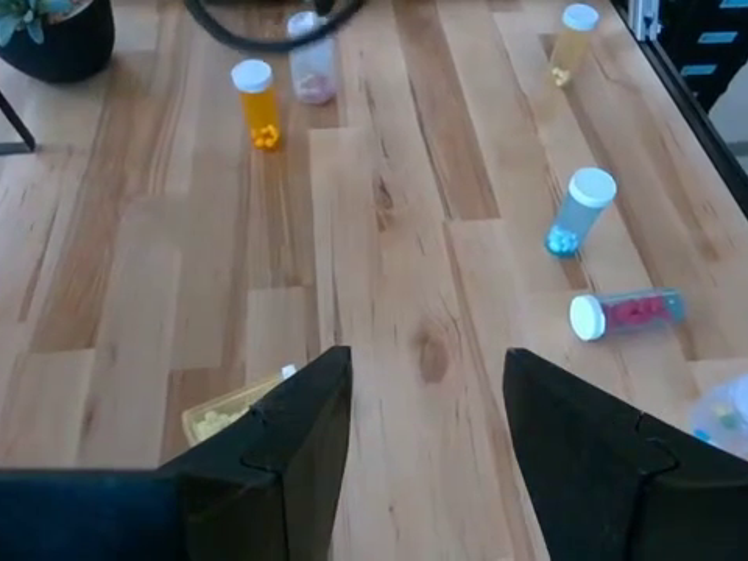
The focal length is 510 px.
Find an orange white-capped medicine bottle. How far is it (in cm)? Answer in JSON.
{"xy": [251, 72], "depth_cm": 34.4}
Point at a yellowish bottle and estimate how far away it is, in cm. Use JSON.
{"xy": [563, 61], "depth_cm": 43.8}
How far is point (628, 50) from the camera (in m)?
0.48
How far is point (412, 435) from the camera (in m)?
0.28
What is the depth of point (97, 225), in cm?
34.8
